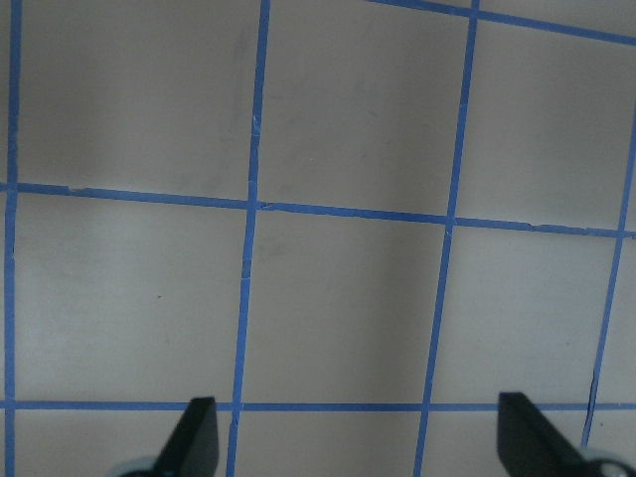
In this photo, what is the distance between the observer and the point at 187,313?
0.52m

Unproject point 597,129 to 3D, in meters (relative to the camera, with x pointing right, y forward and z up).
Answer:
(0.343, 0.569, 0.135)

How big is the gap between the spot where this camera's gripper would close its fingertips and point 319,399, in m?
0.42

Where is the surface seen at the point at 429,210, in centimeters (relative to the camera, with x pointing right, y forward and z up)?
(13.0, 55.0, 3.4)

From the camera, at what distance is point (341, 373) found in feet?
1.84

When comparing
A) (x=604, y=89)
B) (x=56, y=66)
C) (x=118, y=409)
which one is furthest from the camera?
(x=604, y=89)

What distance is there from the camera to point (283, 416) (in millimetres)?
556

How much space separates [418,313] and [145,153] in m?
0.36

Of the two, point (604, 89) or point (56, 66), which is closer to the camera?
point (56, 66)

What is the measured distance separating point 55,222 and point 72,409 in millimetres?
211

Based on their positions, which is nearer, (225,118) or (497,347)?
(225,118)

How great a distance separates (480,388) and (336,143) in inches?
14.16

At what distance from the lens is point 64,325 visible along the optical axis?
1.646 feet

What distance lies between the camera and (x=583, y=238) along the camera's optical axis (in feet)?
1.93

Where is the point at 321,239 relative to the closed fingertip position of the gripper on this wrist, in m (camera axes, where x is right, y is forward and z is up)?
(-0.010, 0.374, 0.056)

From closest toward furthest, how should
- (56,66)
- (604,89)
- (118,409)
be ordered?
(56,66) < (118,409) < (604,89)

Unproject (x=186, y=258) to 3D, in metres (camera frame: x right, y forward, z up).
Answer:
(-0.148, 0.512, -0.023)

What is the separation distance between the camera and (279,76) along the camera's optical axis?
502 millimetres

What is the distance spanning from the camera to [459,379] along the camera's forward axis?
58.6 cm

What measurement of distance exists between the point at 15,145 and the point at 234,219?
23.2 centimetres

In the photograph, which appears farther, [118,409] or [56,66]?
[118,409]

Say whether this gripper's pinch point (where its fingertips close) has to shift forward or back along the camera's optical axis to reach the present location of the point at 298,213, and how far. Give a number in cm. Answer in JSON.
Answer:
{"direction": "forward", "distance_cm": 36.5}

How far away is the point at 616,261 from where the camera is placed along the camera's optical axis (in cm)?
59.8

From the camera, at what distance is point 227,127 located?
501mm

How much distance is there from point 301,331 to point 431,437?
0.23 metres

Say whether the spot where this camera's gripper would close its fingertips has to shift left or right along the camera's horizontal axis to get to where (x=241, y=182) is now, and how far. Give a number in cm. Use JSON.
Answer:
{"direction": "left", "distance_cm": 9.8}

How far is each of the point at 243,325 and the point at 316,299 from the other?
89 millimetres
